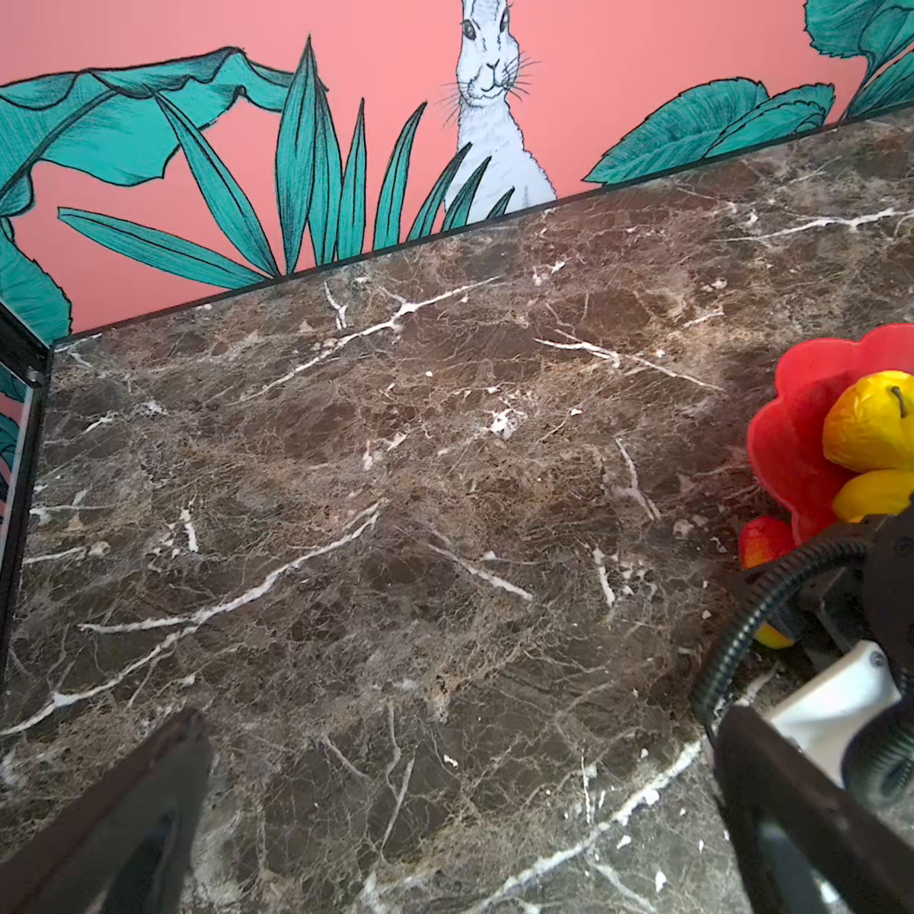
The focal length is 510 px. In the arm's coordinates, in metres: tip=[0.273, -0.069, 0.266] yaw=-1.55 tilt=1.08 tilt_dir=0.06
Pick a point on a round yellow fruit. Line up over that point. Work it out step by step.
Round yellow fruit: pixel (887, 423)
Going straight down, the gripper lands at: (493, 799)
Offset right in the image ≈ 0.258 m
Offset up in the image ≈ 0.179 m
Image right, in the arm's axes = (cos(yaw), sin(yaw)) = (cos(-1.55), sin(-1.55)) = (0.021, -1.000)
Image up, in the arm's axes = (-sin(yaw), cos(yaw)) = (1.000, 0.021)
Move = offset right · image right + offset up · image up = 0.258 · (0.021, -1.000) + 0.179 · (1.000, 0.021) = (0.184, -0.254) m
New position = tip + move = (0.273, -0.069) + (0.184, -0.254) = (0.457, -0.323) m
Distance to move = √(0.184² + (-0.254)²) = 0.314 m
Lined up before the move (within 0.02 m)? 0.314 ≥ 0.02, so no
